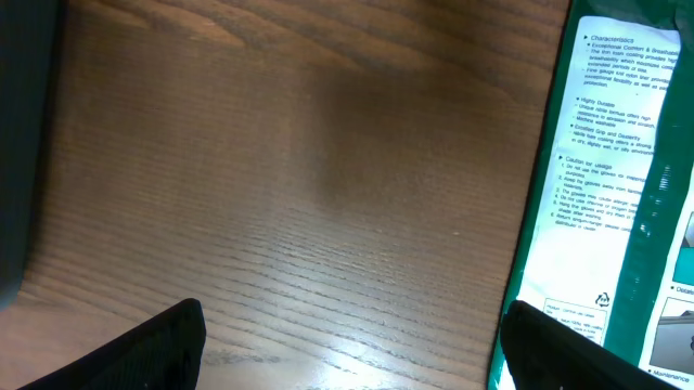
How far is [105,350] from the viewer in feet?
0.217

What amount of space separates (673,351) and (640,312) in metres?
0.027

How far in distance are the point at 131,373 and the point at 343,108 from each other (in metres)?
0.167

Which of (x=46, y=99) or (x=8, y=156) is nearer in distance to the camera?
(x=8, y=156)

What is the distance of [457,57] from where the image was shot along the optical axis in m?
0.202

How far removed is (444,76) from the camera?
202mm

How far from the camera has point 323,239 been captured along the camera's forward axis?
209 mm

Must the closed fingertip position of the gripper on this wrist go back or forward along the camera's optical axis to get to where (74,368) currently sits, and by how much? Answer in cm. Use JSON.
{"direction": "back", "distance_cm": 3.5}

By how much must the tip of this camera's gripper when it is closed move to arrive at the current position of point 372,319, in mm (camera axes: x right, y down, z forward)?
(14, 40, 114)

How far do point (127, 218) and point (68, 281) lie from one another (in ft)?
0.183

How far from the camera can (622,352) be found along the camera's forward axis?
0.191 m

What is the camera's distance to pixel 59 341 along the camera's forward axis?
0.220 metres

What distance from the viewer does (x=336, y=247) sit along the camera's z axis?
0.686ft

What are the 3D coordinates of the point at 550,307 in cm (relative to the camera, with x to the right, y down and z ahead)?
(11.1, 6.2, 19.4)

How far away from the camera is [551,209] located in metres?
0.193

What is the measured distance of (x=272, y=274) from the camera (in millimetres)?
212

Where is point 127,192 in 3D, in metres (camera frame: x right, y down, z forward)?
(-0.136, -0.002, 0.214)

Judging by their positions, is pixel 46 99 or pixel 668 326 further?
pixel 46 99

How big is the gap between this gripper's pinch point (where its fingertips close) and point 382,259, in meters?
0.115

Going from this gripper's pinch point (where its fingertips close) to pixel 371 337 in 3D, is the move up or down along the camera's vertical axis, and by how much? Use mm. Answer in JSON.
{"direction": "down", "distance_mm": 51}

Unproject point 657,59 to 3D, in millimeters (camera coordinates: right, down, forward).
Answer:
(163, -73, 185)

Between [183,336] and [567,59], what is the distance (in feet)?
0.739

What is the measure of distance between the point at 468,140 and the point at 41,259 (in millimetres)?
272

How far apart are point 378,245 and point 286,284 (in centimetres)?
6.0
